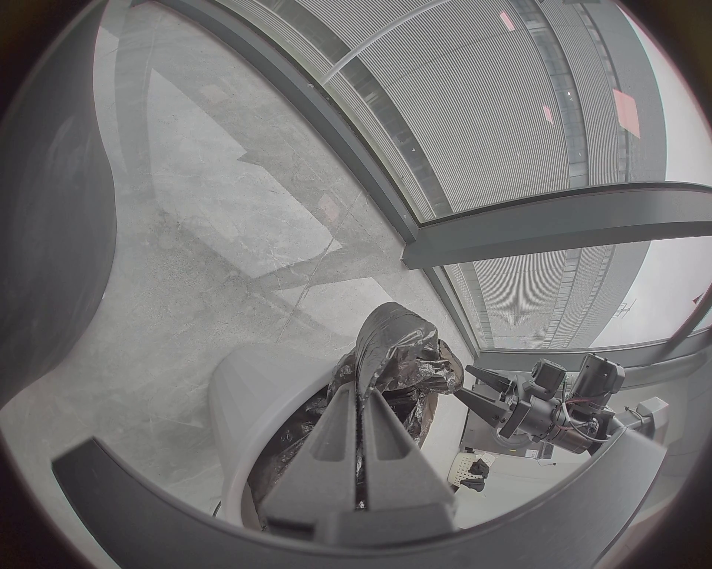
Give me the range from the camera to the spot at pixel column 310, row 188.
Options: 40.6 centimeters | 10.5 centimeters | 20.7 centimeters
40.6 centimeters
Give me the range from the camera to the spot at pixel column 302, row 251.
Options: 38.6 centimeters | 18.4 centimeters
38.6 centimeters
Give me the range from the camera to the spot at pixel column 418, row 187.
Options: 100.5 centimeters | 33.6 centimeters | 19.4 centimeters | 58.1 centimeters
58.1 centimeters
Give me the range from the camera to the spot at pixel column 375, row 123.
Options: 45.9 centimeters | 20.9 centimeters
45.9 centimeters
